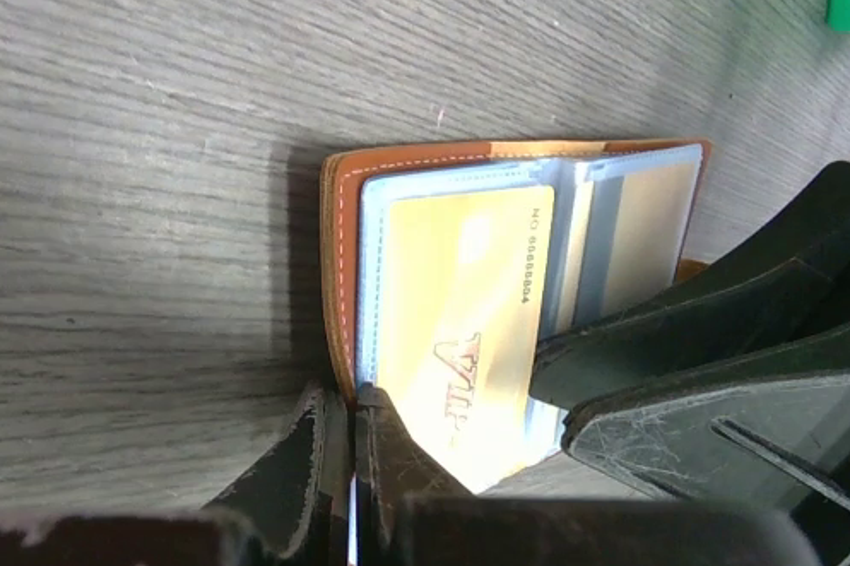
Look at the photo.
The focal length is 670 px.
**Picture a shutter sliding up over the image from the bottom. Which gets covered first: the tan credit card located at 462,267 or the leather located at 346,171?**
the tan credit card

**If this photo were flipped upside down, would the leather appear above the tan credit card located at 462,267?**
no

